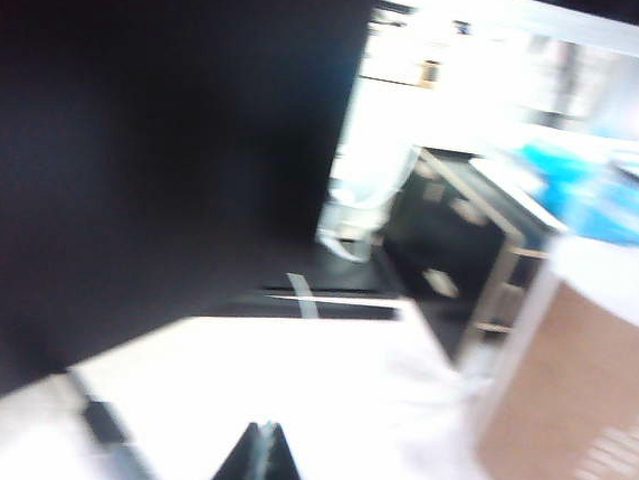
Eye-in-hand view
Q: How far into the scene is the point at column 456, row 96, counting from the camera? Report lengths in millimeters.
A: 487 mm.
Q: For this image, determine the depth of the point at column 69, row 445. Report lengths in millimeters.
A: 269 mm.
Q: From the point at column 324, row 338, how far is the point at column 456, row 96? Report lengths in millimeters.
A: 265 mm.
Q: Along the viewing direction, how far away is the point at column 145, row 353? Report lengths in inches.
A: 13.4 in.
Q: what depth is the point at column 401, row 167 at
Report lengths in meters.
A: 0.497 m.
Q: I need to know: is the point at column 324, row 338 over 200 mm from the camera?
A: Yes.
